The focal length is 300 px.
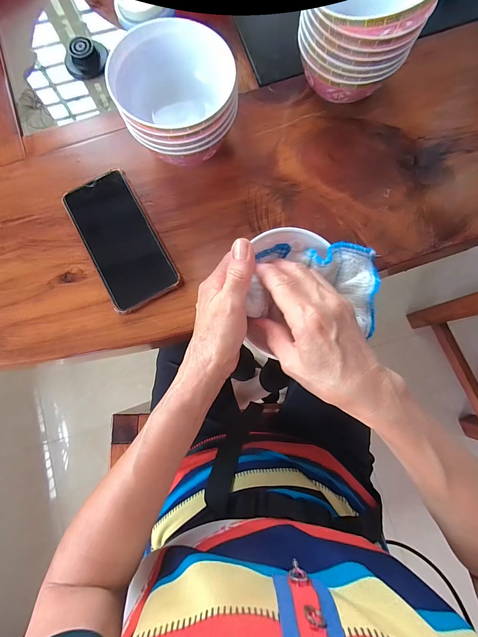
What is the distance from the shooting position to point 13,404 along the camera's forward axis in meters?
1.00

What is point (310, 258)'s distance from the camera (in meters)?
0.26

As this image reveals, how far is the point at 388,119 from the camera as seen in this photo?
34.7cm

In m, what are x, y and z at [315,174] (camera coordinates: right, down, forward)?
(0.087, -0.165, 0.339)

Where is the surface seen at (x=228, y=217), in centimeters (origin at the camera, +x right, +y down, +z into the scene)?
(-1.1, -11.2, 33.2)

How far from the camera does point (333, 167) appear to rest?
339mm

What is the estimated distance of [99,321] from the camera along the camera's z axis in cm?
31.5

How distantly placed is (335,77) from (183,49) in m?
0.15

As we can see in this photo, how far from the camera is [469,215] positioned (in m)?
0.33

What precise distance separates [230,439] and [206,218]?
302 millimetres

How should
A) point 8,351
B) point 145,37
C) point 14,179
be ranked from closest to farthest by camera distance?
1. point 145,37
2. point 8,351
3. point 14,179

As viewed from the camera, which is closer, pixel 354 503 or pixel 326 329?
pixel 326 329

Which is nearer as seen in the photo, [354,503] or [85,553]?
[85,553]

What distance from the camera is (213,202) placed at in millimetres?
336

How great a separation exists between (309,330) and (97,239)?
246 mm

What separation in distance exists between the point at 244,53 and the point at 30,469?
4.096ft

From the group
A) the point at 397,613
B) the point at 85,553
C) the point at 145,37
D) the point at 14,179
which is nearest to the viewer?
the point at 397,613

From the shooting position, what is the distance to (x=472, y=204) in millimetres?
329

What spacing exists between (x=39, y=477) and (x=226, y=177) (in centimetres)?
115.3

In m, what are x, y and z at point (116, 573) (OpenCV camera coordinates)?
(-0.102, 0.212, 0.247)

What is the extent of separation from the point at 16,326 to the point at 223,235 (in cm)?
23.9

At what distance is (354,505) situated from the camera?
0.35 m

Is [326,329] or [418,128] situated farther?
[418,128]
